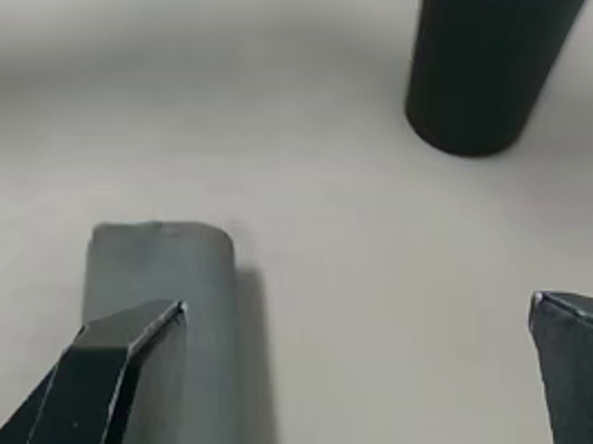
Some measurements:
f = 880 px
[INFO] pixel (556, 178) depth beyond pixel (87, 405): 313 mm.
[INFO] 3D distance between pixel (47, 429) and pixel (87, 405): 4 mm.
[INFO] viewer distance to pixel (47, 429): 71 mm.
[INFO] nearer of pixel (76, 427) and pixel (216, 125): Pixel (76, 427).
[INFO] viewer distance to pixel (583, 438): 89 mm.
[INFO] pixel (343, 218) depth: 359 mm.
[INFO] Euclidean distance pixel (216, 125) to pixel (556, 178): 151 mm.
